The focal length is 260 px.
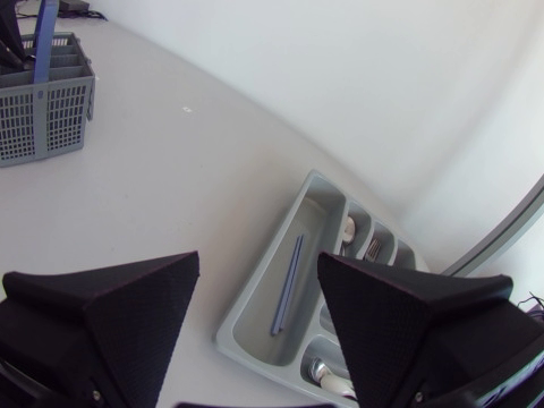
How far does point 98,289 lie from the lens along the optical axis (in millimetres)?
47

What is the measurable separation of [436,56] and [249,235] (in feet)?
2.17

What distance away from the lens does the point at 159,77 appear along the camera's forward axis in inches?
22.00

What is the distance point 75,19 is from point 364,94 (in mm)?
1123

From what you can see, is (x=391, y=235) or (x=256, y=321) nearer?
(x=256, y=321)

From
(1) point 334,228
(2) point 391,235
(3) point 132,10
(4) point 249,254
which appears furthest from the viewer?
(3) point 132,10

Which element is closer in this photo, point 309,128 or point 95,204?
point 95,204

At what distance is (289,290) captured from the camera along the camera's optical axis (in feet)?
1.08

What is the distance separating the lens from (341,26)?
55.5cm

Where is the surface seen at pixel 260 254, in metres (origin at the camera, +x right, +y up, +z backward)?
(-0.016, -0.070, -0.351)

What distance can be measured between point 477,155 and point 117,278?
0.86 metres

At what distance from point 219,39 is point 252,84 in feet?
0.62

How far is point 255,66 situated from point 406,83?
0.44 m

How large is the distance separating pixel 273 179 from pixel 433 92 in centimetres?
51.4

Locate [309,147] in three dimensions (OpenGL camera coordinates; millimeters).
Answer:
(106, 155, -700)

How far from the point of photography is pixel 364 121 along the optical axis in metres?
0.67

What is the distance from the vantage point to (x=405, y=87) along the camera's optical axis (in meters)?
0.58

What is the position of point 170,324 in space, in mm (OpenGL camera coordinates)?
(-36, -45, -82)

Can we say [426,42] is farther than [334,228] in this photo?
Yes

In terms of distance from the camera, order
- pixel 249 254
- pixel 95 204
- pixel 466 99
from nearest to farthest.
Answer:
pixel 95 204 < pixel 249 254 < pixel 466 99

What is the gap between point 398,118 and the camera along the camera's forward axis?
63.2 centimetres

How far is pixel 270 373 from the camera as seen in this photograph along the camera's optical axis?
0.684 feet

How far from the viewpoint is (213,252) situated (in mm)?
314
